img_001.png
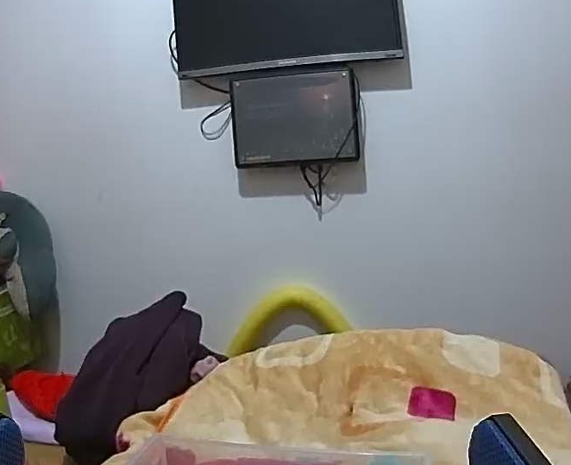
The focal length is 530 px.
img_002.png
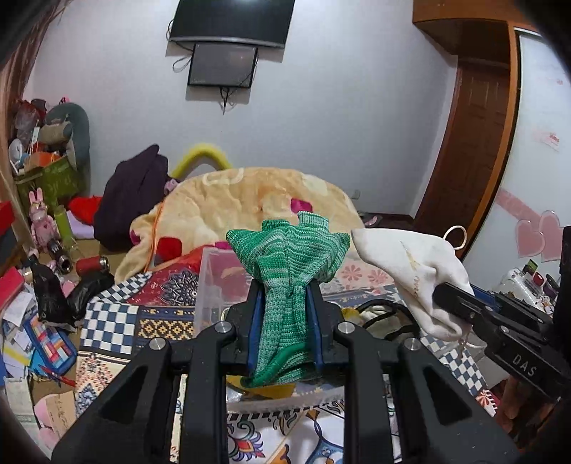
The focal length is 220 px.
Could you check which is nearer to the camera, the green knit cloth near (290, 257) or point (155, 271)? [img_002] the green knit cloth near (290, 257)
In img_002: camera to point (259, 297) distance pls 0.10 m
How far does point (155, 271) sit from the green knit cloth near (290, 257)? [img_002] 0.37 m
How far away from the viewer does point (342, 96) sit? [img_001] 1.62 m
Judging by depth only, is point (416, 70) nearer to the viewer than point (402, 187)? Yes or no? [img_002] yes
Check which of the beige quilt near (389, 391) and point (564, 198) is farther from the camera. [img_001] point (564, 198)
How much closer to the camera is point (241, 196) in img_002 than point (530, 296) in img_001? 0.95 m
